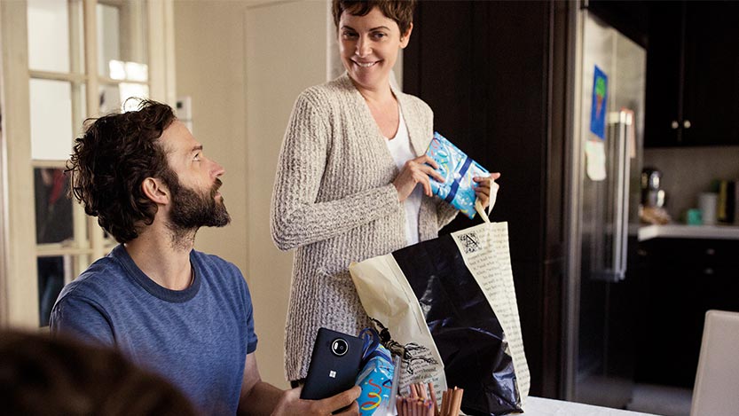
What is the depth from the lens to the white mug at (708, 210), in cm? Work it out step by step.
Edges: (707, 192), (707, 225)
Actual size across the line of sight ≈ 19.8 cm
Size in the image = 225 − 192 = 33 px
Focal length ≈ 700 px
Distance = focal length × actual size / size in the image = 700 × 19.8 / 33 = 420.0 cm
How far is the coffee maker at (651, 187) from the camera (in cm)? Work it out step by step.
Edges: (653, 167), (653, 207)
Actual size across the line of sight ≈ 24.9 cm
Size in the image = 207 − 167 = 40 px
Distance = focal length × actual size / size in the image = 700 × 24.9 / 40 = 435.8 cm
